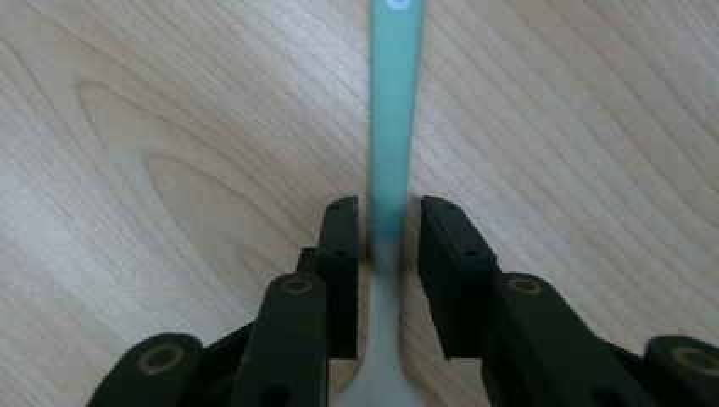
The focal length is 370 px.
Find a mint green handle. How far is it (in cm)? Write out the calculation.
Pixel: (395, 22)
Endpoints: (371, 118), (410, 122)
Size in the image = √((410 − 371)² + (122 − 118)²) = 39 px
Actual size ≈ 1.1 cm
Distance from the camera = focal length × actual size ÷ size in the image = 370 × 1.1 ÷ 39 = 10.4 cm
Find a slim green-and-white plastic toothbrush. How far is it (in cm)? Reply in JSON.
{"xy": [380, 387], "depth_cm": 10.7}
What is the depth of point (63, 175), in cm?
11.1
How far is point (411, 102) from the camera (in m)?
0.108
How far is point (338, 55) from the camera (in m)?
0.110
